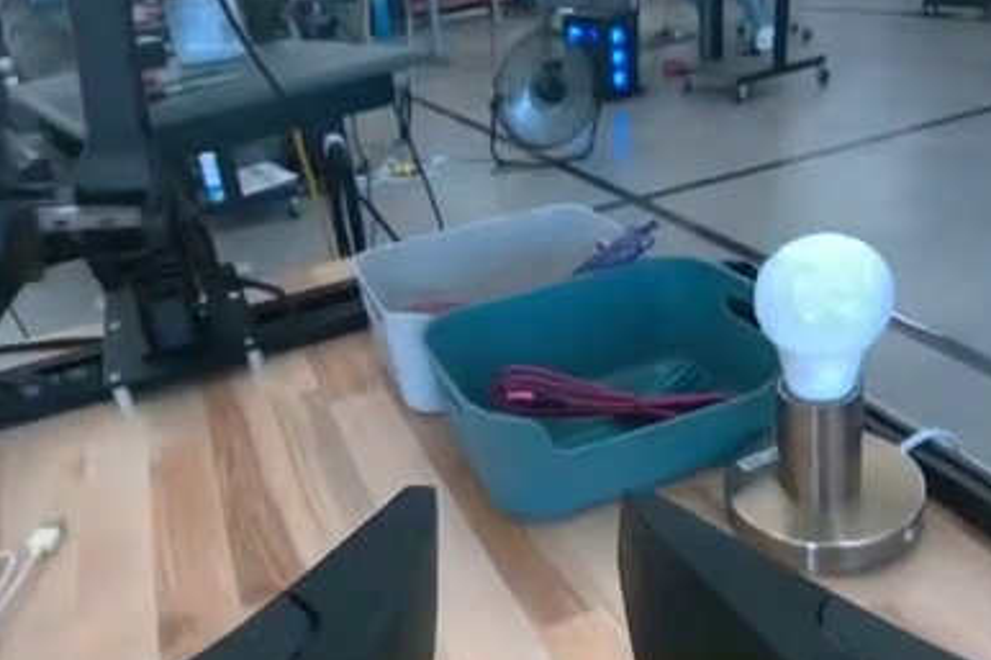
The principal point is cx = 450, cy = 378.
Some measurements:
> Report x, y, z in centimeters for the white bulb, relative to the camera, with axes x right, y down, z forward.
[16.0, -3.4, 36.1]
